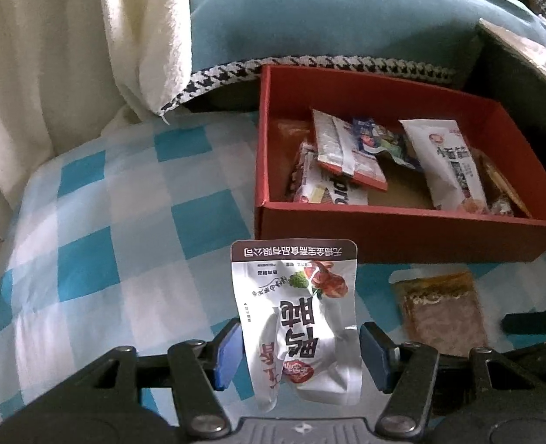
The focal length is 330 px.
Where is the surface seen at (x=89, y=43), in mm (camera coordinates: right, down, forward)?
(-170, -165, 229)

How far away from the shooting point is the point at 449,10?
303 millimetres

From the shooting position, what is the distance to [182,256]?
24.7 centimetres

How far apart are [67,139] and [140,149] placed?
109 mm

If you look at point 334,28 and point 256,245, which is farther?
point 334,28

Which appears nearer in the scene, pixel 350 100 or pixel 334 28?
pixel 334 28

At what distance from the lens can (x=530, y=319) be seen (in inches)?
7.52

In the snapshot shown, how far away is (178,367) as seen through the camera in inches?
3.25

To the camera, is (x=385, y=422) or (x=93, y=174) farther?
(x=93, y=174)

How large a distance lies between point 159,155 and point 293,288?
0.703 feet

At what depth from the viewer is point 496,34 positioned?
0.28m

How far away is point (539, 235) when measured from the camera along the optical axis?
21.9 centimetres

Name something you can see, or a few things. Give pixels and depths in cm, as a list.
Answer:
- silver snack pouch [300, 324]: 15.1 cm

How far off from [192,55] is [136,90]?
0.207 feet

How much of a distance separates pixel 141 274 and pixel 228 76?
203 millimetres

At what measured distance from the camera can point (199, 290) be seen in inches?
9.18

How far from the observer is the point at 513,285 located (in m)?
0.25

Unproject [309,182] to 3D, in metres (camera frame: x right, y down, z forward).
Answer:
(0.027, -0.030, 0.245)
